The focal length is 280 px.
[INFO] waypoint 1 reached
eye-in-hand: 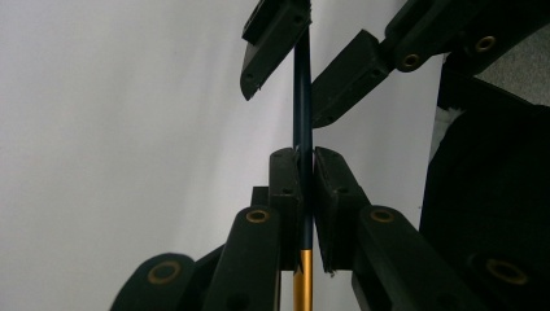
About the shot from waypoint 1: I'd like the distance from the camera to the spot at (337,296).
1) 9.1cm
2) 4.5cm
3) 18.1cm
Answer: 3
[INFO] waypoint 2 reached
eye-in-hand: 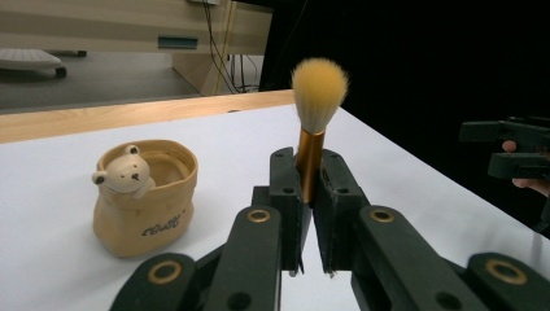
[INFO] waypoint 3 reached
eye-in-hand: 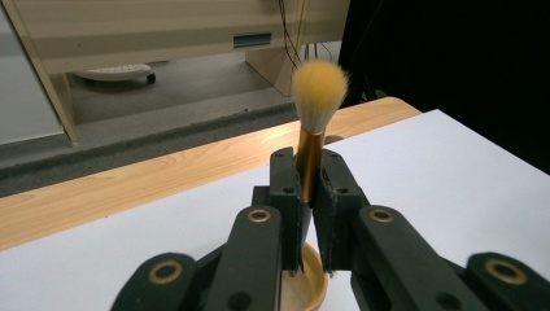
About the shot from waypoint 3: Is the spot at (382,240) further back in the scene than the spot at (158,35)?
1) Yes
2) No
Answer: 2
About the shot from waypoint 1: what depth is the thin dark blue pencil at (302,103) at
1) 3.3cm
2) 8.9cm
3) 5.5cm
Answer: 2
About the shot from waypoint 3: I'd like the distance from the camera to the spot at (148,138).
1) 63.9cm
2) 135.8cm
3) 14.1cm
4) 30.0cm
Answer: 2
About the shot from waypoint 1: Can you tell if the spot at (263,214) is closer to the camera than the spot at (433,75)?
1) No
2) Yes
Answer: 2
